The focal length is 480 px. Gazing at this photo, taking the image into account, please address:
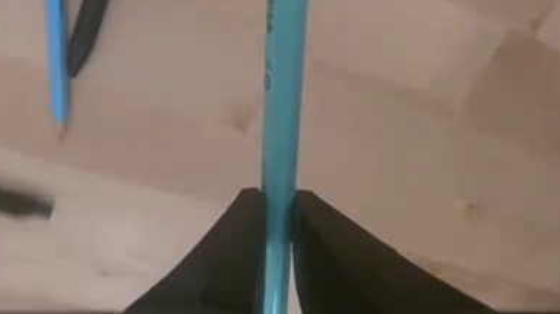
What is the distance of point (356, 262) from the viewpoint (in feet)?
0.24

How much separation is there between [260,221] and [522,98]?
0.22 m

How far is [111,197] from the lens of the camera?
0.807 ft

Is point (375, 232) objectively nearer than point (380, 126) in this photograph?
No

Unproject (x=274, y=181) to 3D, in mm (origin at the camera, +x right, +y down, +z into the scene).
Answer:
(-1, 5, 101)

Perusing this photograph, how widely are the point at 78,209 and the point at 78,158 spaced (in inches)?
1.27

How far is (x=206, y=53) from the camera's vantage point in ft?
0.70

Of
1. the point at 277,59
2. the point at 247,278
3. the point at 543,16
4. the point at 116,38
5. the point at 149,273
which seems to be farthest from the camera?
the point at 149,273

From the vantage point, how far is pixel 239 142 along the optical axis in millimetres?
241

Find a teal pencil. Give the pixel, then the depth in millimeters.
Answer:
(285, 32), 88 millimeters

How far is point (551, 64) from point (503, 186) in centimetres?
7.4

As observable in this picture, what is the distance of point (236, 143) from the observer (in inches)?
9.50

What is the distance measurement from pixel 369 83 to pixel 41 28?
0.507 ft

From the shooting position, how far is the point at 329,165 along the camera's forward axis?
25.8 centimetres

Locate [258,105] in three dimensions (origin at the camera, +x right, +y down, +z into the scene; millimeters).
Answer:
(-11, -25, 232)

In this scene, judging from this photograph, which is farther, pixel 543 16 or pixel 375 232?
pixel 375 232

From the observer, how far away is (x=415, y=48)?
230 millimetres

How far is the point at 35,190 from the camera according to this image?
0.775 feet
